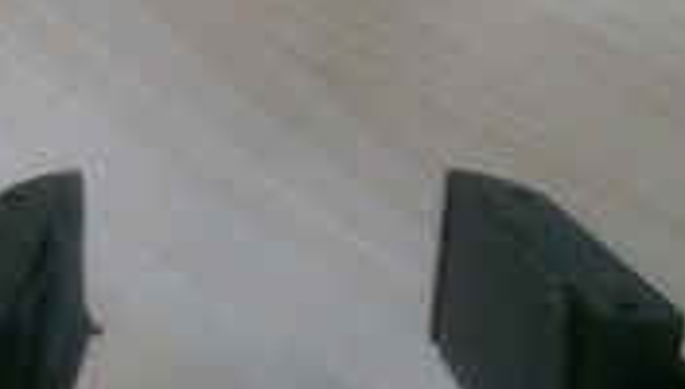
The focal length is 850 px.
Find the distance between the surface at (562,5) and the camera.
About 19.0 centimeters
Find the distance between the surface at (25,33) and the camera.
About 17.0 centimeters
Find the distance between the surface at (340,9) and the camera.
About 18.3 centimeters
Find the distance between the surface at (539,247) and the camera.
About 8.8 centimeters
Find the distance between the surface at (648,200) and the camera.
About 17.4 centimeters
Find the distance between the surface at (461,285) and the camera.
About 10.5 centimeters
